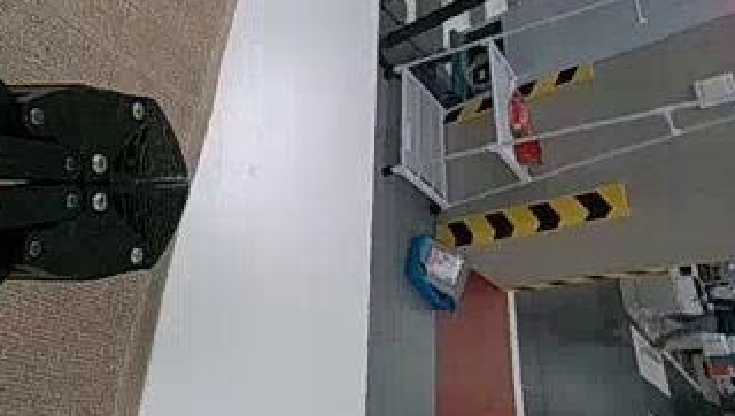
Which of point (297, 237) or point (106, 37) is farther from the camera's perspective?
point (297, 237)

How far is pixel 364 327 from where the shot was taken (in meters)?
0.379

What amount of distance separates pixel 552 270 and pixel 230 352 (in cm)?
243.0

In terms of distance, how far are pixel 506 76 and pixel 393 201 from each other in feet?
2.350

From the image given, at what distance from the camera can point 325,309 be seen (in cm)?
34.7

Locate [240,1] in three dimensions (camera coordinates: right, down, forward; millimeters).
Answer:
(-92, -148, 346)

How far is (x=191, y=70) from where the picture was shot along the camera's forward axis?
28.7 centimetres

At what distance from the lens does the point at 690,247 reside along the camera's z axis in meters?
2.137

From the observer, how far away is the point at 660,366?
272.31 inches

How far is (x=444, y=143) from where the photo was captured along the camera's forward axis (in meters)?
2.421

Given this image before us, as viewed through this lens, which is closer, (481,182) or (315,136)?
(315,136)

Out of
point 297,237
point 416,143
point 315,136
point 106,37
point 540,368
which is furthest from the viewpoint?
point 540,368

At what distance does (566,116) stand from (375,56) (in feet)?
6.078

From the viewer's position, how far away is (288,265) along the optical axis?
1.075 ft

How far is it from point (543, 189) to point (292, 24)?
1.819 meters

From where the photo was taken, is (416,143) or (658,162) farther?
(416,143)

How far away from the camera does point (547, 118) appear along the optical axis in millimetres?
2172

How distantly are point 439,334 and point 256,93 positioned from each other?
192.2 cm

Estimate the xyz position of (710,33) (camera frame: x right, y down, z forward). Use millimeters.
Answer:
(1317, -672, 1897)

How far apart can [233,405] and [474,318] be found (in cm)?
228.4

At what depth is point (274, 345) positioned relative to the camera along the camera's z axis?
0.992 feet

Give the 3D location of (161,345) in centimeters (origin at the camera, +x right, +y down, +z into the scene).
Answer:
(-10.0, 6.7, 24.3)

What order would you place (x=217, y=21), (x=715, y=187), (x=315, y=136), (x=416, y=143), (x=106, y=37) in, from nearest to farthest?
(x=106, y=37) → (x=217, y=21) → (x=315, y=136) → (x=715, y=187) → (x=416, y=143)
